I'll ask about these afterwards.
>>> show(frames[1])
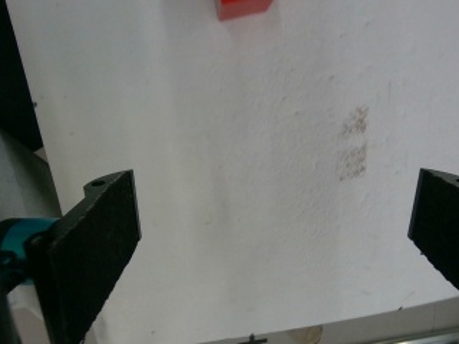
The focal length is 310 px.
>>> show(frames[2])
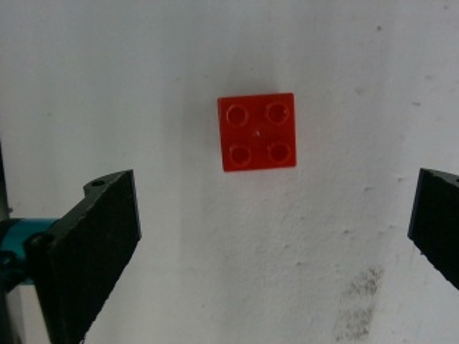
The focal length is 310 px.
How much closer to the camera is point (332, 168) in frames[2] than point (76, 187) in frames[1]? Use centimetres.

3.6 cm.

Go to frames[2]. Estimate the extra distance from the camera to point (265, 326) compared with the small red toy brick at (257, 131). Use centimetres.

4.5 cm.

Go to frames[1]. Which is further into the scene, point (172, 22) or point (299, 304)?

Point (299, 304).

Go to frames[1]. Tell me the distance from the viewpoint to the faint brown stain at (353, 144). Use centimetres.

22.2 cm.

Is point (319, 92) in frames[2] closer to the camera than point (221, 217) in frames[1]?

Yes.

